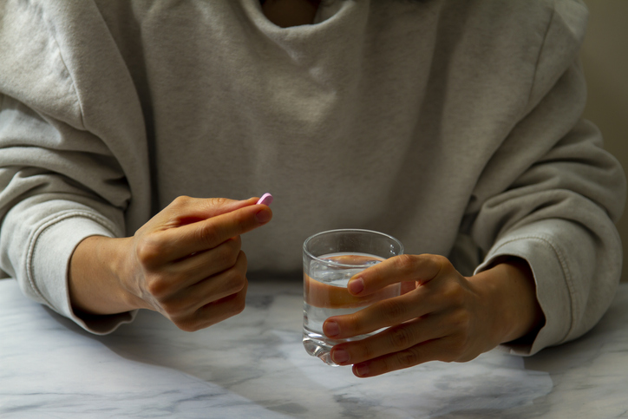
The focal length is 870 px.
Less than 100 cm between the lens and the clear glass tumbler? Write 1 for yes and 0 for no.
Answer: 1
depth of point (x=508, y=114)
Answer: Around 73.1 cm.
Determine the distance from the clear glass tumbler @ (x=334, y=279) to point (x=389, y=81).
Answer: Approximately 25.0 cm.
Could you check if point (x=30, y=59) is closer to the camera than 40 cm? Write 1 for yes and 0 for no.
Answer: 0
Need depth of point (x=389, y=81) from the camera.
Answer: That's 75.2 cm.
